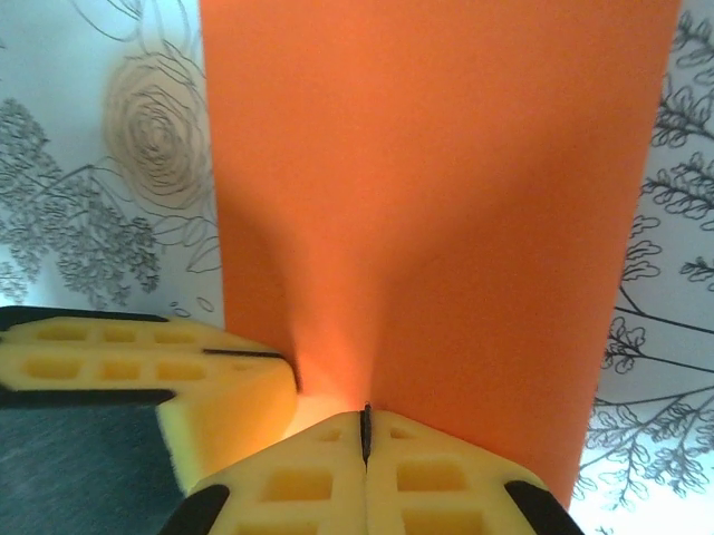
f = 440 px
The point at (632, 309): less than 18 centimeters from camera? Yep.
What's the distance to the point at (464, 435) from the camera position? ~9.8 centimeters.
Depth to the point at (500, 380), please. ~9.1 centimeters.
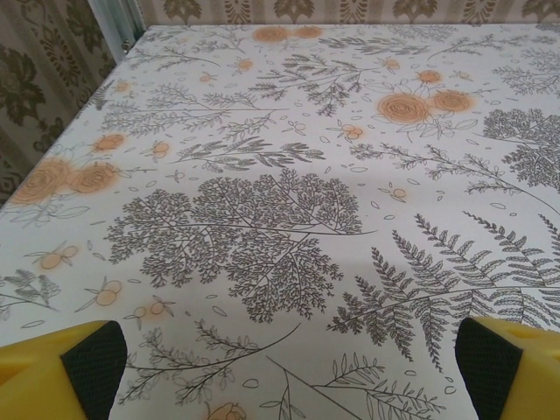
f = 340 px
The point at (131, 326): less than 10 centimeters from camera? Nope.
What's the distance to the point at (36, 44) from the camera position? ~32.0 centimeters.
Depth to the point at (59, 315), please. ~18.0 centimeters.
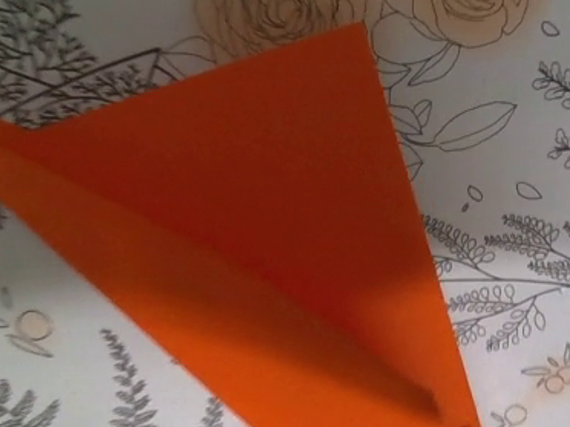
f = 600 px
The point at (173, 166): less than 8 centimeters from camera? Nope.
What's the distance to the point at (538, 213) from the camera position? ~14.1 centimeters.
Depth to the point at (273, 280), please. ~13.5 centimeters.
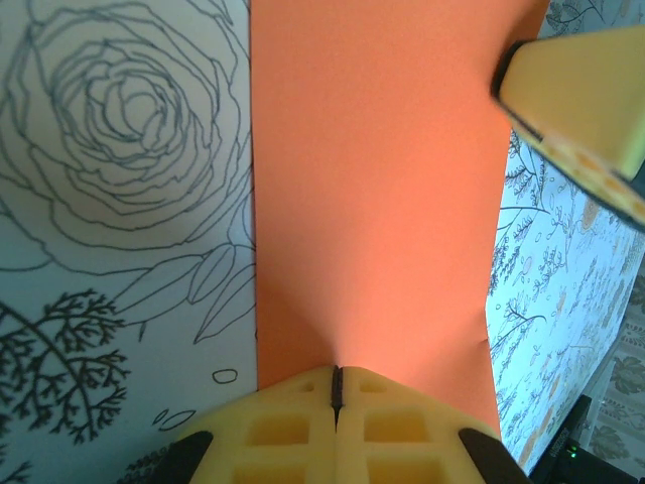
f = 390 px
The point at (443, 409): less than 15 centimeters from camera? Yep.
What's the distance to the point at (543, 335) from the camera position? ~23.6 centimeters.
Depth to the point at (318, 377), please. ~8.3 centimeters.
